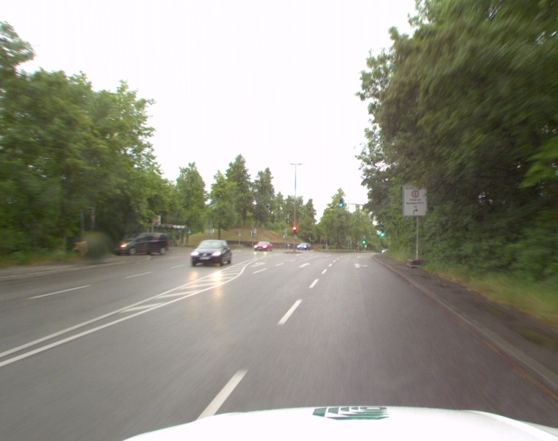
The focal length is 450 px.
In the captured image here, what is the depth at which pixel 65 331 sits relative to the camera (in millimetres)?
7784

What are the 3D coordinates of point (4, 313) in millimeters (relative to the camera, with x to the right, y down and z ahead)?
(-5417, 1877, 10041)

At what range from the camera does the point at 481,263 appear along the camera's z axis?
520 inches

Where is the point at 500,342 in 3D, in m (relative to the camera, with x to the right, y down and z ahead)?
(2.97, 1.60, 5.61)

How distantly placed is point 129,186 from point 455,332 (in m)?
36.8

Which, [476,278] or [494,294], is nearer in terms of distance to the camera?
[494,294]

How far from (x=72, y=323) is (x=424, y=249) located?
2101 centimetres

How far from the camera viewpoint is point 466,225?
16.5 meters

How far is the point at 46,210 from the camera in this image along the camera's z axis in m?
25.9

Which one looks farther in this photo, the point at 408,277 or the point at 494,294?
the point at 408,277

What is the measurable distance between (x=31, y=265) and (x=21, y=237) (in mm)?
2638

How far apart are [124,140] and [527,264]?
89.0ft

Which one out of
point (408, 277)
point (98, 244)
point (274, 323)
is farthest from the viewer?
point (98, 244)

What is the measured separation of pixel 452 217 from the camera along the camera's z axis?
16.4 metres

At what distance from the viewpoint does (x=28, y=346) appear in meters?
6.79

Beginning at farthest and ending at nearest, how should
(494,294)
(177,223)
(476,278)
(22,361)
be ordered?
(177,223)
(476,278)
(494,294)
(22,361)

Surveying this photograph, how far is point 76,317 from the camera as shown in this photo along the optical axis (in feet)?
30.0

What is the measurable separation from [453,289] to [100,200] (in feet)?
107

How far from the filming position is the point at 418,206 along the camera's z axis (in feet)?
73.4

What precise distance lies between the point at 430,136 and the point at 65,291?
424 inches

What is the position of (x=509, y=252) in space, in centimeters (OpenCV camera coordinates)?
(621, 83, 1128)

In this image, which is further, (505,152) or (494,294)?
(505,152)

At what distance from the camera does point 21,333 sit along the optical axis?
25.7 ft
